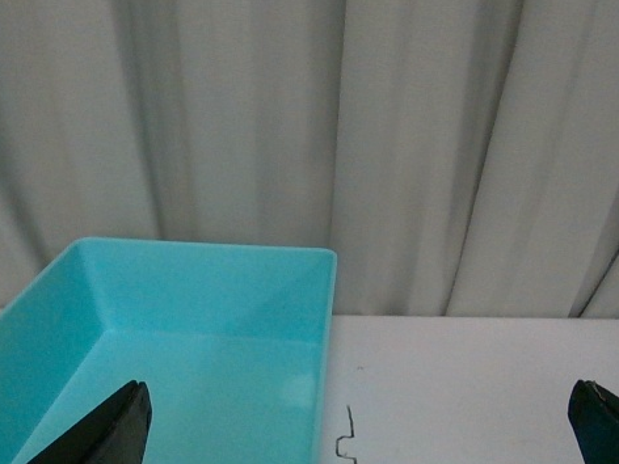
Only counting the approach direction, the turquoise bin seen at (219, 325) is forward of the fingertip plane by 0.34m.
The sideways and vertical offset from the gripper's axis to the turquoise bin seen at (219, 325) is 0.09m to the left and 0.23m down.
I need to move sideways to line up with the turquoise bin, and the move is 0.09m to the left.
